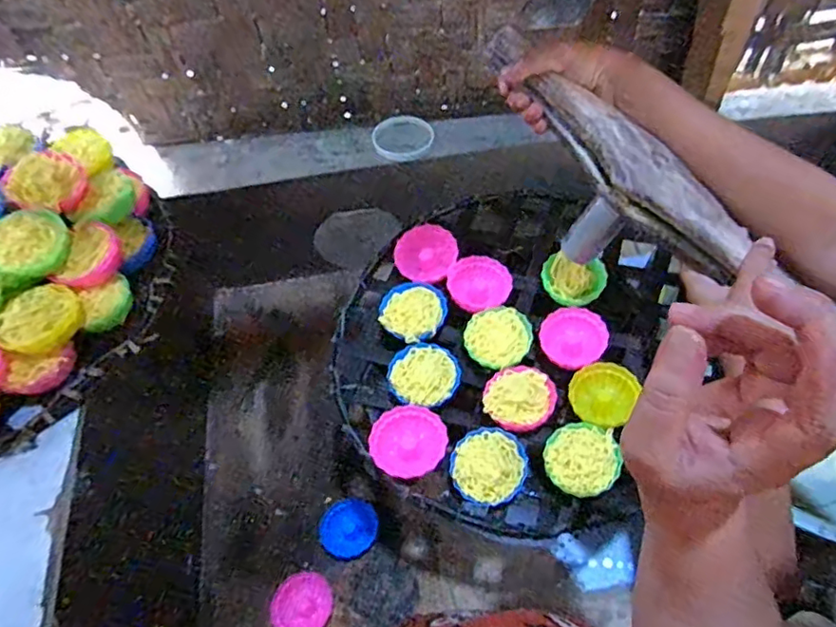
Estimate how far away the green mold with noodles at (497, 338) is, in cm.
54.5
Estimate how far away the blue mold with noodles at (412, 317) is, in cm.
56.0
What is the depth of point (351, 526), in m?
0.650
